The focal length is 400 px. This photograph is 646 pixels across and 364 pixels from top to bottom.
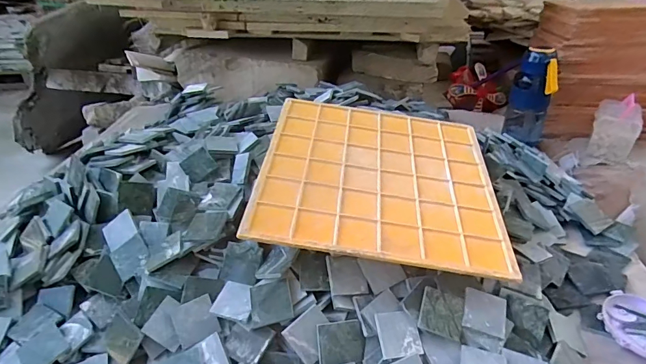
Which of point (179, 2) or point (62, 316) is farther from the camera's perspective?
point (179, 2)

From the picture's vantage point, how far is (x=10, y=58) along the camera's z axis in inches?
88.92

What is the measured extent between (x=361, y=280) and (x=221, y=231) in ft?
0.63

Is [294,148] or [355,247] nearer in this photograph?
[355,247]

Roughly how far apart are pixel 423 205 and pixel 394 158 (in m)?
0.10

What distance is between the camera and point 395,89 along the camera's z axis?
1.20 m

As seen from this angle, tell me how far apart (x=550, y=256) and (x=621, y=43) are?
0.62 meters

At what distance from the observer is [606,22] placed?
866 millimetres

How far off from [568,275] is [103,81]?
1.41 metres

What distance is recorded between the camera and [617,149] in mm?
885

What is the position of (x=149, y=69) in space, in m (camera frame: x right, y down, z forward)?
(-0.505, -0.327, 1.173)

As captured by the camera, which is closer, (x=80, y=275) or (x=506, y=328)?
(x=506, y=328)

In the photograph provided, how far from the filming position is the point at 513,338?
465 mm

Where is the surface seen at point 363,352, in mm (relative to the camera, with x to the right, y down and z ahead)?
(46, 194, 458)

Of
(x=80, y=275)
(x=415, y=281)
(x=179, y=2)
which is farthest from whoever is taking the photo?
(x=179, y=2)

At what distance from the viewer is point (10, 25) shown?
2.16 meters

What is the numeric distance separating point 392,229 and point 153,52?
102.7 centimetres

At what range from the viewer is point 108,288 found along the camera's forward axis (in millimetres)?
545

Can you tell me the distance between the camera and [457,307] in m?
0.47

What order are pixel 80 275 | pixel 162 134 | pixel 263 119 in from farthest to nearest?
pixel 263 119 > pixel 162 134 > pixel 80 275

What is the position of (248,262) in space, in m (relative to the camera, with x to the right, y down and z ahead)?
(-0.096, 0.104, 0.521)

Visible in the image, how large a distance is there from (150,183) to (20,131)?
119.4 cm

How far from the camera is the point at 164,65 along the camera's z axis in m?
1.21
